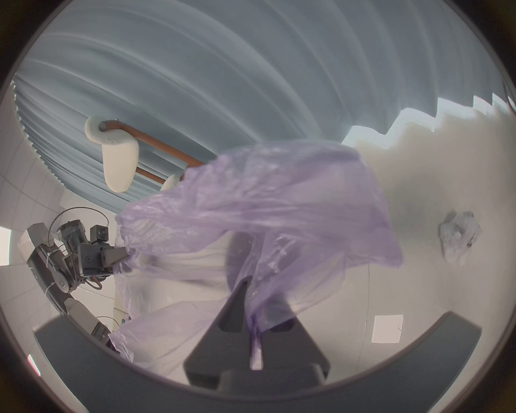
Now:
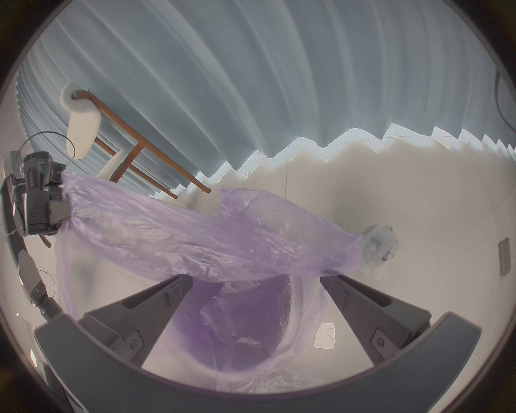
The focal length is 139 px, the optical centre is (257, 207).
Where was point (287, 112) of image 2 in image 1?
[340, 102]
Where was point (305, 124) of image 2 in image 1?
[361, 112]
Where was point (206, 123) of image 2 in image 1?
[258, 129]
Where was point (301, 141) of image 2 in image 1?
[357, 130]
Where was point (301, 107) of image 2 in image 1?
[357, 96]
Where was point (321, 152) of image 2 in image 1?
[382, 138]
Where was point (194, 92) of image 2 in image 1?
[239, 99]
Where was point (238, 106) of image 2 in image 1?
[294, 105]
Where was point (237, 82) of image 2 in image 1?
[290, 79]
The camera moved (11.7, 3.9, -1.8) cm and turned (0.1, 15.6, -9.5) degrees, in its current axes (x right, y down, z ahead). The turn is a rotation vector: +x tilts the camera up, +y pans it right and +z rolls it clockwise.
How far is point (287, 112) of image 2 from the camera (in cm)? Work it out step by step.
Match in image 1: (340, 102)
Lens distortion: too large to triangulate
Depth by eye ≈ 44.8 cm
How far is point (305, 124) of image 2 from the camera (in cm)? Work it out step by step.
Match in image 1: (361, 112)
Lens distortion: too large to triangulate
Depth by eye ≈ 44.4 cm
